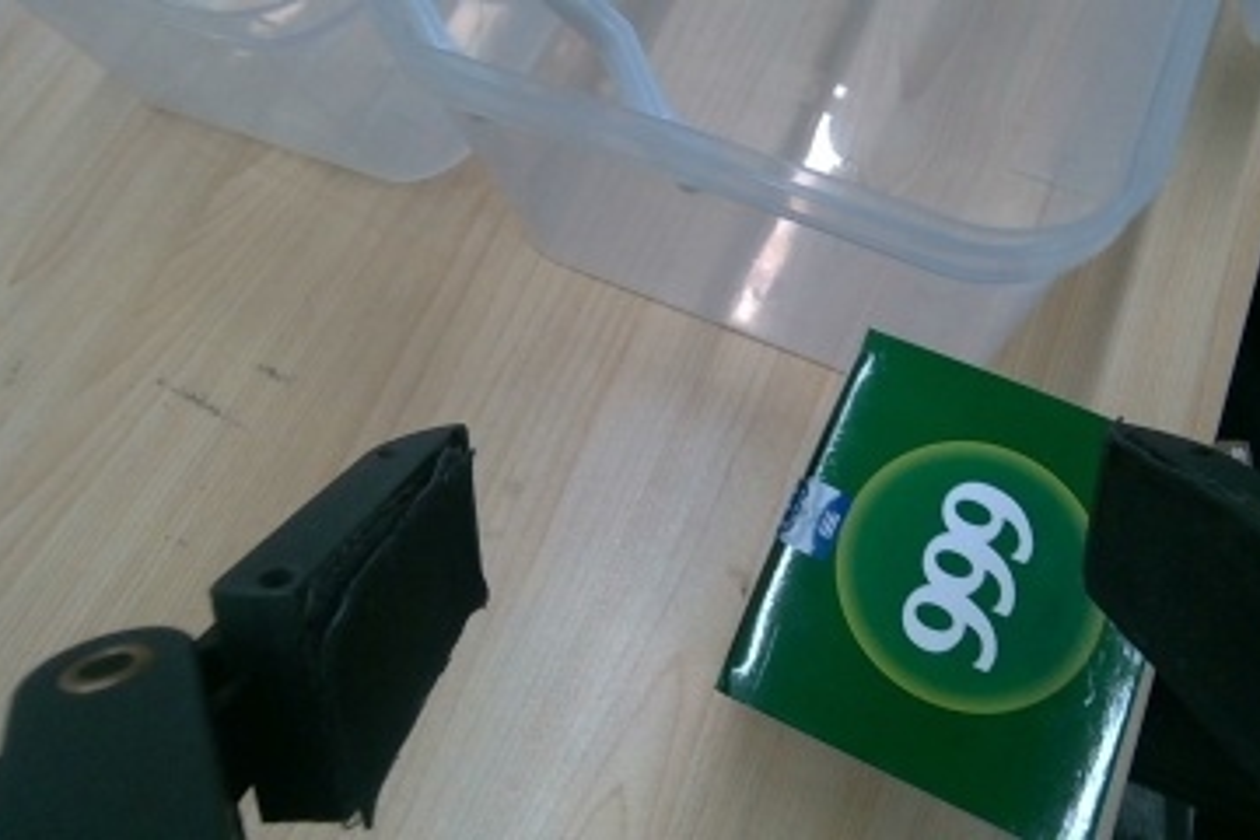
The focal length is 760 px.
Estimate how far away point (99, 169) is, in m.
0.299
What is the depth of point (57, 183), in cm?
29.8
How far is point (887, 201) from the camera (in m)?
0.160
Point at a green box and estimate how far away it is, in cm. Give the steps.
Location: (929, 649)
Edges: (898, 775), (1060, 403)
Size in pixels = √((1060 − 898)² + (775 − 403)²) = 406 px
Actual size ≈ 8.4 cm
Depth = focal length × actual size / size in pixels = 760 × 8.4 / 406 = 15.7 cm
